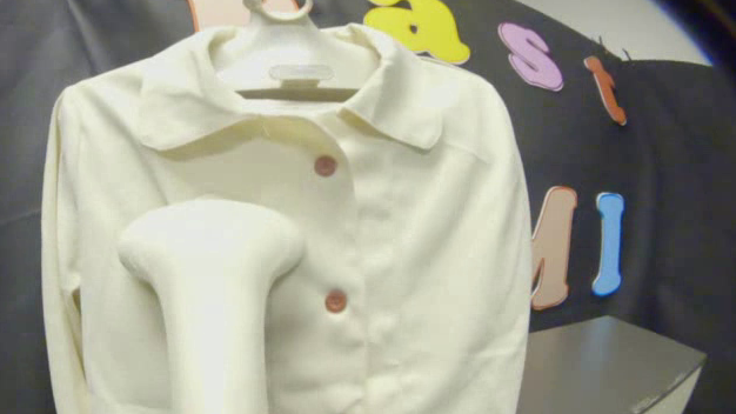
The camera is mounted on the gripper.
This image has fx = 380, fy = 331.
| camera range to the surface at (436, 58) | 735 mm. |
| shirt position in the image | (412, 251) |
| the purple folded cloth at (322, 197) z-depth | Not in view. |
